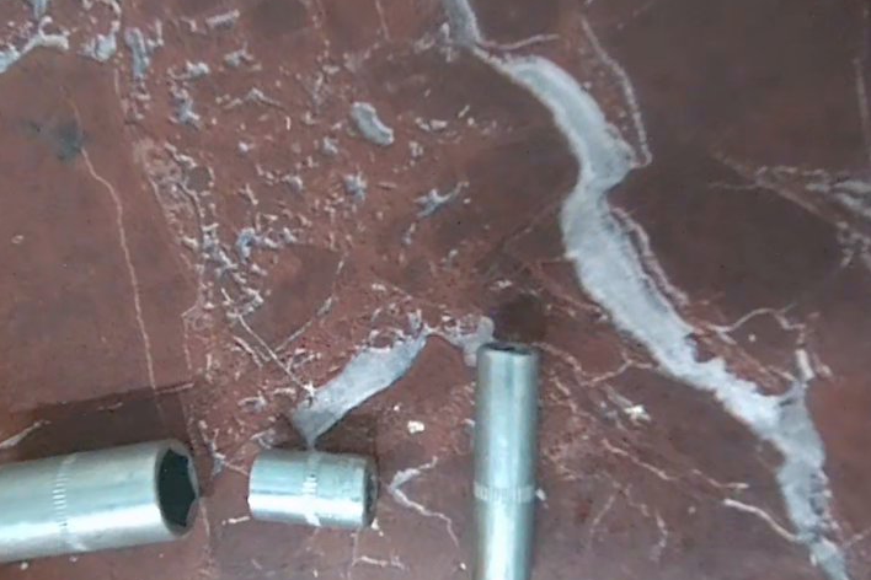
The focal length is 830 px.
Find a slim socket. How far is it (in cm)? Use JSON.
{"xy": [509, 363], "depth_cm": 15.6}
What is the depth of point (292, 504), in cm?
16.8
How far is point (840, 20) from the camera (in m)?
0.145
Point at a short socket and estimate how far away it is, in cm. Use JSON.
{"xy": [305, 485], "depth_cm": 16.7}
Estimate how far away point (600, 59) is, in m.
0.155
